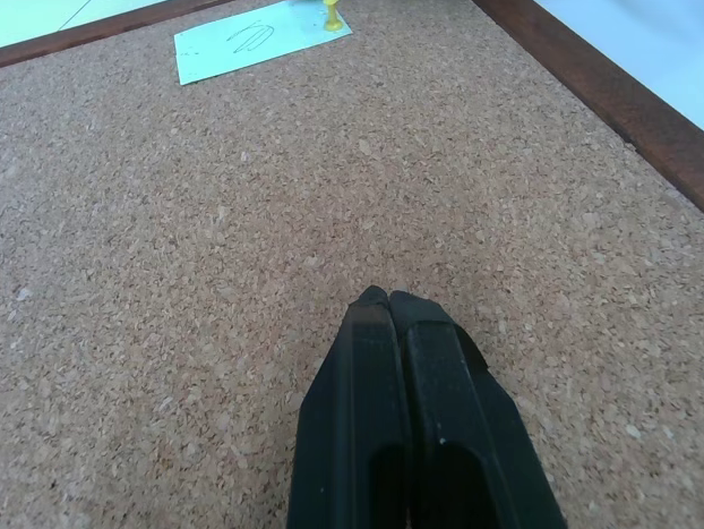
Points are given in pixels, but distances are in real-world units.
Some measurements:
Please compute the straight-line distance between point (258,119) and point (505,192). Tell me briefly.
Roughly 90 mm in a straight line.
Please compute the straight-line distance between point (95,54) and point (302,349). Tell me briefly.
Roughly 198 mm in a straight line.
Please compute the straight-line distance between point (517,440) and point (464,215). Tell me briefly.
Roughly 69 mm in a straight line.
Please determine whether point (258,119) is closer to the camera than point (464,215).
No.
Point (95,54) or point (594,138): which one is farther away from the camera? Answer in a sentence.
Point (95,54), it's more distant.
